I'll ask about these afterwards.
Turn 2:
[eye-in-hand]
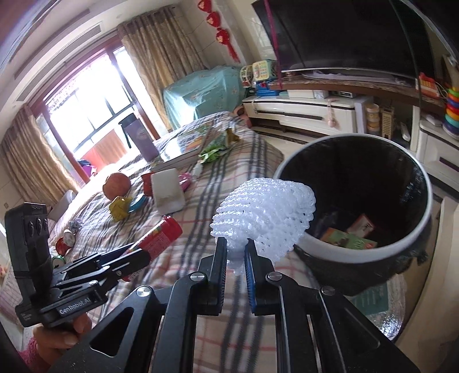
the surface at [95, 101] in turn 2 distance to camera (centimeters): 244.3
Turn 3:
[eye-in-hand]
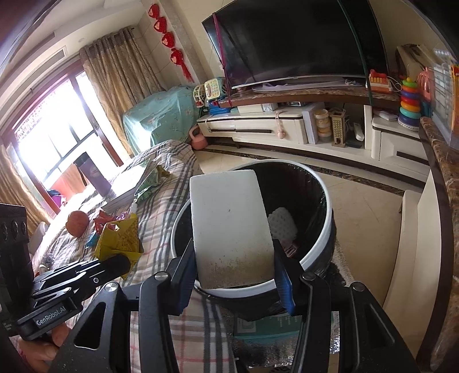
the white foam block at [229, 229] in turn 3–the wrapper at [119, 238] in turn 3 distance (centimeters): 11.4
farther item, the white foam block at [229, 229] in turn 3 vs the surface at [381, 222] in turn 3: surface at [381, 222] in turn 3
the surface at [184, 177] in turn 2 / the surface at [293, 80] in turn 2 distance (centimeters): 123.3
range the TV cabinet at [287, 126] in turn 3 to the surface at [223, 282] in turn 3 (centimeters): 107.7
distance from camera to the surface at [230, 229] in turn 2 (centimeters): 10.9
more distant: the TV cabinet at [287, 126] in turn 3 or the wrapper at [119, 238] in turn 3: TV cabinet
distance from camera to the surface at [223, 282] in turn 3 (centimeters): 9.6
